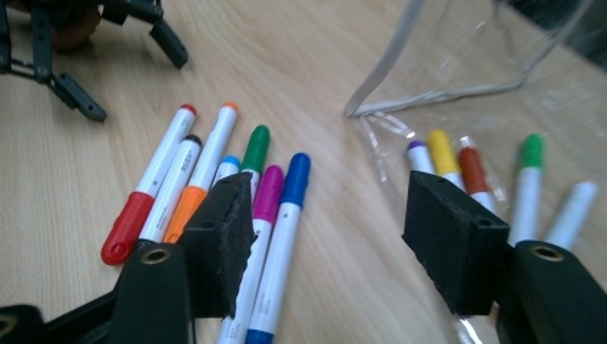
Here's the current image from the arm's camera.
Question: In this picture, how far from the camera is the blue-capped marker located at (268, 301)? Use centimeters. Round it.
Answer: Approximately 18 cm.

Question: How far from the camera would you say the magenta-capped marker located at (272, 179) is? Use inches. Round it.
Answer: Approximately 9 in.

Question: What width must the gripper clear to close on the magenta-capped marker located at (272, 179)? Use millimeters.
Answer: Approximately 16 mm.

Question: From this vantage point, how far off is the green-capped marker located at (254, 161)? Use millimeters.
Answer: Approximately 230 mm.

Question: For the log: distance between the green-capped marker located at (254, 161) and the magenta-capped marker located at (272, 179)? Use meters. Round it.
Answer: Approximately 0.02 m.

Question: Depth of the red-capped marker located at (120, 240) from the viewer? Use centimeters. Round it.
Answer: Approximately 19 cm.

